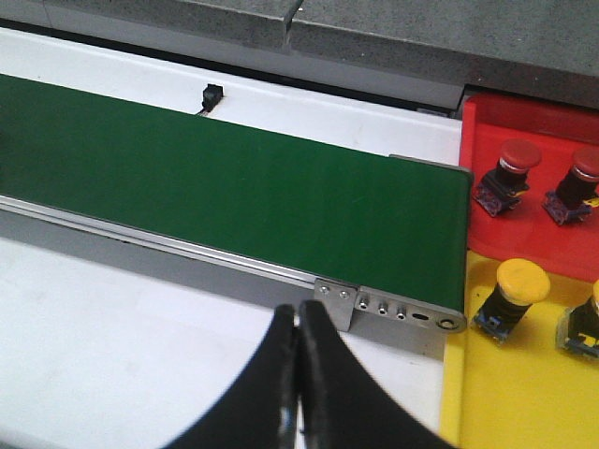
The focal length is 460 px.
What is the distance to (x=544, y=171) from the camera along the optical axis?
20.59 inches

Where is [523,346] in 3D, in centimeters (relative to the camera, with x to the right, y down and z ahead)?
(18.9, 11.1, 38.8)

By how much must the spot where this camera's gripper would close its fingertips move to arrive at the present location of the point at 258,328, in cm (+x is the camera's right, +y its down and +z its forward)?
(-3.5, 6.7, 28.0)

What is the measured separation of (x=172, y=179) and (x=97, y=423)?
0.200m

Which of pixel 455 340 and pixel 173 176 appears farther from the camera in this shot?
pixel 173 176

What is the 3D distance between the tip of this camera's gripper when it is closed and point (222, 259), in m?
0.255

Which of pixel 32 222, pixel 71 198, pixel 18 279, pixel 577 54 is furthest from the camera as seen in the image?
pixel 577 54

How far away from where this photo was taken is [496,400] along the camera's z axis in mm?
358

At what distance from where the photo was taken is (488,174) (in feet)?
1.525

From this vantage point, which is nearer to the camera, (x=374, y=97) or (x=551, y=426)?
(x=551, y=426)

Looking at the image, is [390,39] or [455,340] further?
[390,39]

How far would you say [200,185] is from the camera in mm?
405

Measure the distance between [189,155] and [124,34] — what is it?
12.71 inches

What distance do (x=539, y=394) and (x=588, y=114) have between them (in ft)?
1.111

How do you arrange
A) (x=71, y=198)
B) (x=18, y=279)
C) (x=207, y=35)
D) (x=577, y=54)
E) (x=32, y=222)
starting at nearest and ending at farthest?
(x=71, y=198), (x=18, y=279), (x=32, y=222), (x=577, y=54), (x=207, y=35)

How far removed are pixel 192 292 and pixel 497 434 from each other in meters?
0.269

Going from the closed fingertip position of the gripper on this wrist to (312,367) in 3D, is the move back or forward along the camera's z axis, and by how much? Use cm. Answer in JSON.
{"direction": "back", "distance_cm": 3.3}

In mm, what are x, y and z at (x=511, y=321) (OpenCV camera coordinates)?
(168, 84, 363)

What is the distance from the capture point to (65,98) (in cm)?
47.7

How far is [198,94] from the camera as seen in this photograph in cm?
60.3

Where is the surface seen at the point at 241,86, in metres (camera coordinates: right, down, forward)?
(-0.074, -0.170, 0.617)

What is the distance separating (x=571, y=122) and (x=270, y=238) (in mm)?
404

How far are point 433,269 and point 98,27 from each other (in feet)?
1.866

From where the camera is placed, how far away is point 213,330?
39.3 cm

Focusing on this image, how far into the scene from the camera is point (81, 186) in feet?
1.315

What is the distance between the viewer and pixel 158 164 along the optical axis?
0.421m

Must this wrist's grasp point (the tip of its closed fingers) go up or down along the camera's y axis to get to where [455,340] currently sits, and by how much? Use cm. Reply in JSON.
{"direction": "down", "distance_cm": 6.7}
